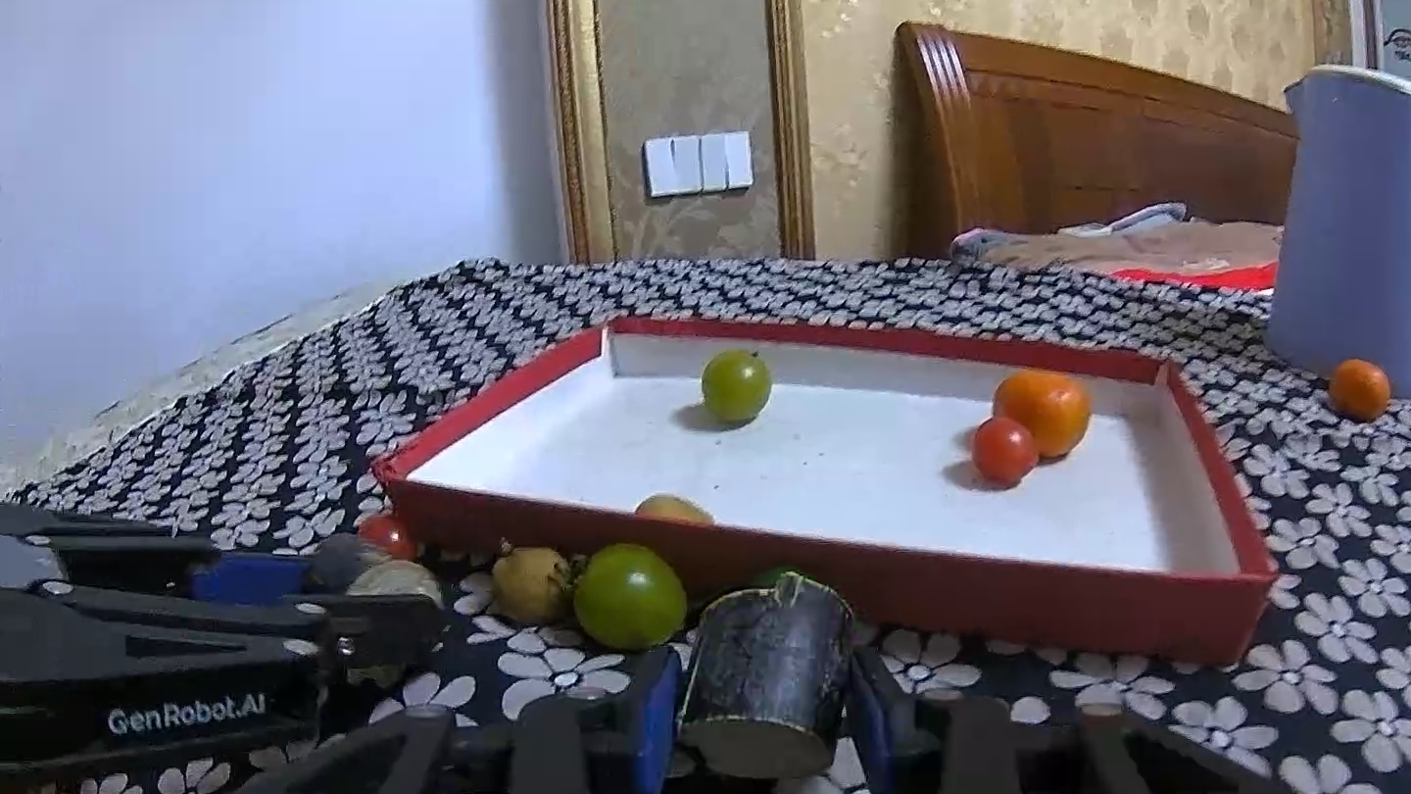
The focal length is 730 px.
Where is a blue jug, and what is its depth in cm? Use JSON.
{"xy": [1363, 285], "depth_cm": 36.7}
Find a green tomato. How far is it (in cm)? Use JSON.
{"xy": [628, 599], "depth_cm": 21.1}
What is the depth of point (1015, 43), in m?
1.228
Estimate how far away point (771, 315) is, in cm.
55.7
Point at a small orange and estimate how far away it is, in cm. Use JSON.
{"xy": [1358, 386], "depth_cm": 33.5}
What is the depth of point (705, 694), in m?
0.126
